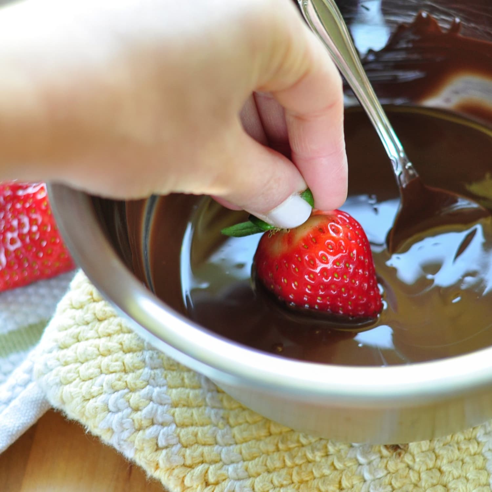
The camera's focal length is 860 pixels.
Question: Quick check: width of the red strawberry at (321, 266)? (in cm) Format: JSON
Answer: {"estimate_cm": 3.7}

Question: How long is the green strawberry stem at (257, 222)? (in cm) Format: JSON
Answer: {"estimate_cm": 2.9}

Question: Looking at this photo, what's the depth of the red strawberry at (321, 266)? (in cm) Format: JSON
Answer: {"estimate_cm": 25.2}

